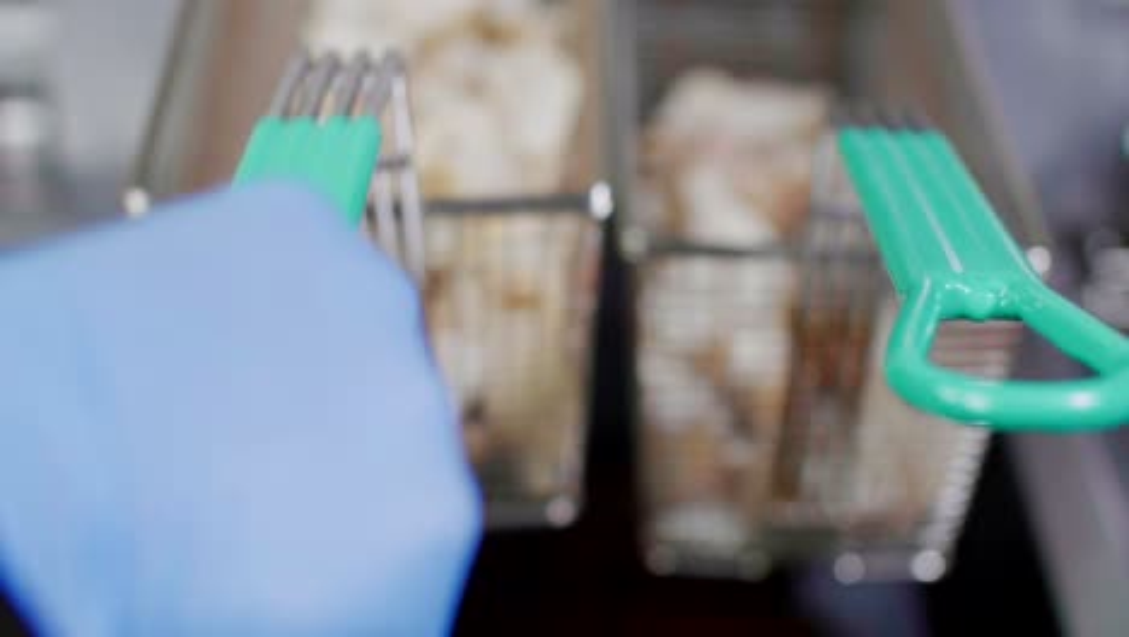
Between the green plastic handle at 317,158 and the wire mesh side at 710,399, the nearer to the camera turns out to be the green plastic handle.
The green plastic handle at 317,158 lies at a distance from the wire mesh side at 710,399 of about 26.8 cm.
